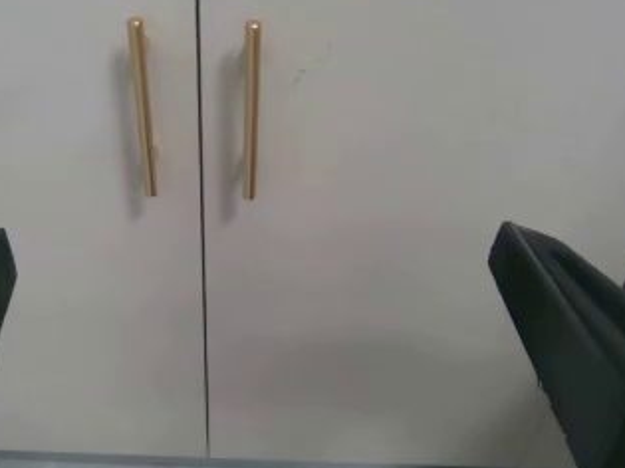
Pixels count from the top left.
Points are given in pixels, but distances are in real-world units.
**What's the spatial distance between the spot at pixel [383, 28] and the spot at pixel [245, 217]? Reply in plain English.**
Roughly 0.195 m.

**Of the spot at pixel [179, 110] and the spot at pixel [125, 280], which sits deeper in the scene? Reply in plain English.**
The spot at pixel [125, 280] is the farther one.

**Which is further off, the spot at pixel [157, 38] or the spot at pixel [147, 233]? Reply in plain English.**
The spot at pixel [147, 233] is more distant.

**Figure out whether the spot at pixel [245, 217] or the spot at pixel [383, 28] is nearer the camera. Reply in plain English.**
That's the spot at pixel [383, 28].

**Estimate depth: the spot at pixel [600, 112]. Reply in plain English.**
It's roughly 0.535 m from the lens.

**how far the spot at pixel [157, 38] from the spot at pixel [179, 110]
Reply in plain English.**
The distance is about 0.059 m.

